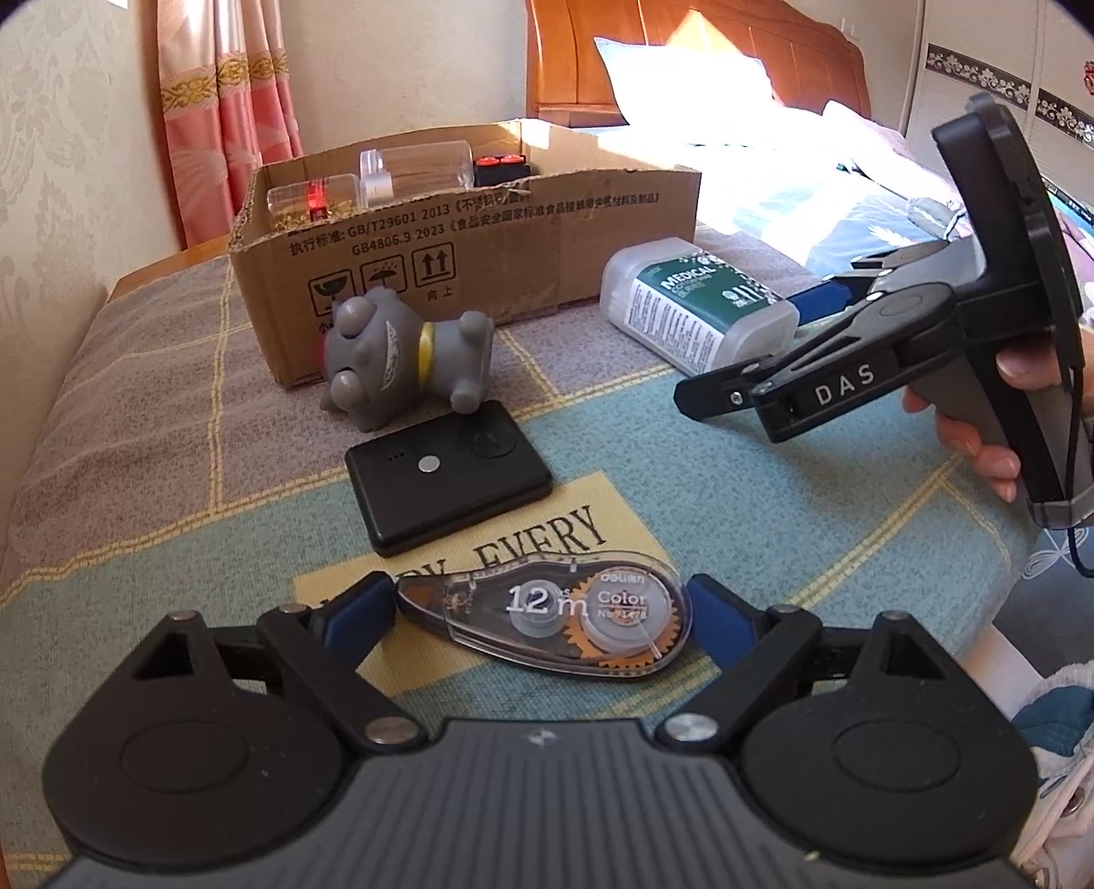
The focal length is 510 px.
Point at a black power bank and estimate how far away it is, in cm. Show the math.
Location: (431, 479)
Opposite edges: (359, 505), (530, 443)
Apparent span = sqrt((530 - 359)^2 + (505 - 443)^2) = 182 px
Physical span: about 6.8 cm
Depth = focal length * physical span / apparent span = 510 * 6.8 / 182 = 19.1 cm
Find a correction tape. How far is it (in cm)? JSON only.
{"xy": [606, 615], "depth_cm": 13.7}
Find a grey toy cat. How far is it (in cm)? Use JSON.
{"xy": [385, 356], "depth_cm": 18.1}
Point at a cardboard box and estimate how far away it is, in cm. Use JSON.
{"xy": [522, 248], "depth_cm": 23.8}
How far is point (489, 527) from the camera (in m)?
0.178
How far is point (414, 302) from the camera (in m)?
0.230
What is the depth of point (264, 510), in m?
0.179
